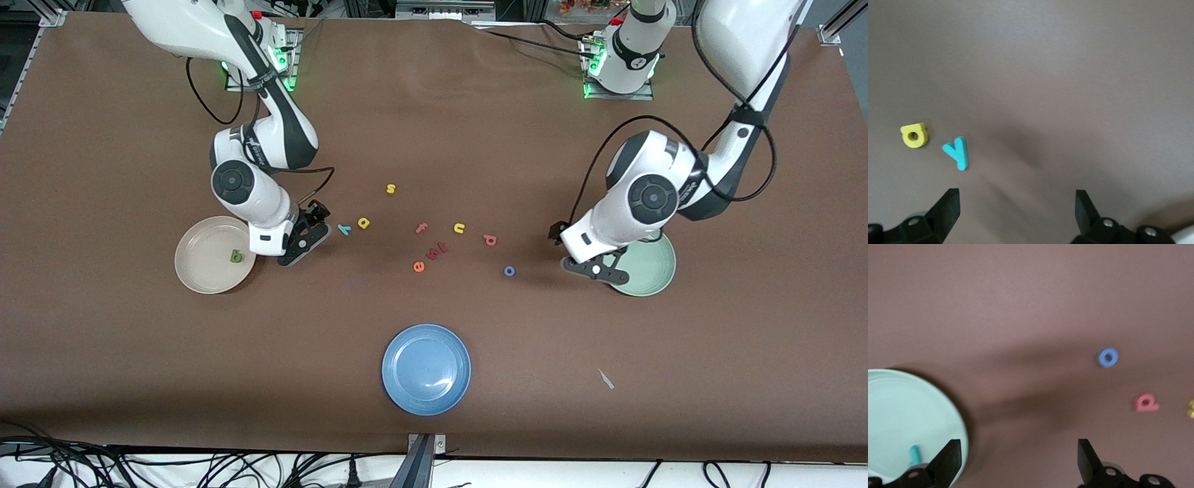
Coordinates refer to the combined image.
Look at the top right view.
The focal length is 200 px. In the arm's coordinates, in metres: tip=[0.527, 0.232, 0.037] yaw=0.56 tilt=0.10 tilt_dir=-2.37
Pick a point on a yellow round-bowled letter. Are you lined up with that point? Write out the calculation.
Yellow round-bowled letter: pixel (915, 135)
Spot straight below the gripper: (1025, 173)
Error right in the image ≈ -0.120 m
Error up in the image ≈ 0.041 m
Image right, in the arm's axes = (cos(yaw), sin(yaw)) = (cos(0.56), sin(0.56)) = (0.847, 0.531)
Image up, in the arm's axes = (-sin(yaw), cos(yaw)) = (-0.531, 0.847)
Move = error right × image right + error up × image up = -0.120 × (0.847, 0.531) + 0.041 × (-0.531, 0.847) = (-0.123, -0.029) m
Goal = tip + move = (0.527, 0.232) + (-0.123, -0.029) = (0.404, 0.203) m
Distance to move = √((-0.123)² + (-0.029)²) = 0.126 m
Lined up (within 0.02 m)? 0.126 ≥ 0.02, so no
